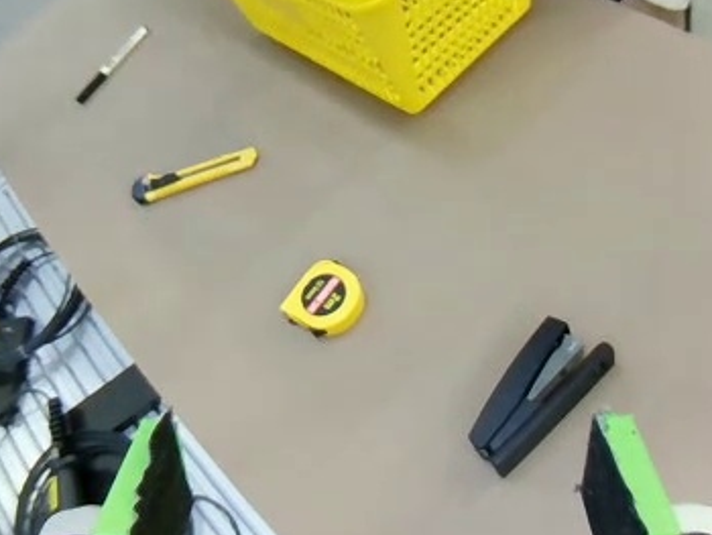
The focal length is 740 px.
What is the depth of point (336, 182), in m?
0.703
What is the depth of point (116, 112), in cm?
86.7
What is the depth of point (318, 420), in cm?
56.9
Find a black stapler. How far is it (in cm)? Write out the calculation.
Position in the image: (554, 369)
Edges: (508, 366), (563, 418)
Apparent size = sqrt((563 - 508)^2 + (418 - 366)^2) = 76 px
Real size: about 5.5 cm
Depth = focal length * real size / apparent size = 740 * 5.5 / 76 = 53.6 cm
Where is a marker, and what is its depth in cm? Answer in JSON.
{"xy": [135, 41], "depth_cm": 94.0}
